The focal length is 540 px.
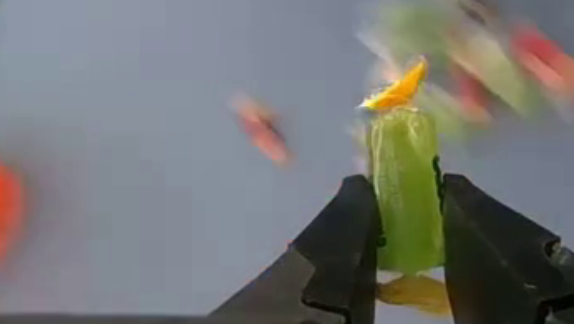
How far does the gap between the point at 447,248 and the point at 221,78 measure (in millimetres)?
380

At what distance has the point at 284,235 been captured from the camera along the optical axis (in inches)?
14.58

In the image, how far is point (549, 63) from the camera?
33.3 cm

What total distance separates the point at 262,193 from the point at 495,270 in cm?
32.4

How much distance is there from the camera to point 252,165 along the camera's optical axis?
0.405 metres

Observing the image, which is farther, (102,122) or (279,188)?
(102,122)

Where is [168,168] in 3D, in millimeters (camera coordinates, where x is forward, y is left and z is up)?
(438, 91, -4)

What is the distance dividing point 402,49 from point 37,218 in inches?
12.94

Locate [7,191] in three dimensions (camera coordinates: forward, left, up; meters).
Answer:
(0.490, 0.235, -0.024)

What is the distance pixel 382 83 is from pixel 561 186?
0.470 ft

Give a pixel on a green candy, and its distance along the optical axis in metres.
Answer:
(403, 186), 0.104 metres

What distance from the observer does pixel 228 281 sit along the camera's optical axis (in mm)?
375

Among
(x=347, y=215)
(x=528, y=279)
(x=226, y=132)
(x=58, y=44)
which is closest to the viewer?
(x=528, y=279)

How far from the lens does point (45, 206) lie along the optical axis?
0.477 meters

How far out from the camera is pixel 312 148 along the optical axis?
1.276 ft

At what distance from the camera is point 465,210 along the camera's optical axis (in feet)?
0.284

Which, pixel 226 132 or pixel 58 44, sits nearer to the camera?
pixel 226 132

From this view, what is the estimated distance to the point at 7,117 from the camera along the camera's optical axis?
550 mm
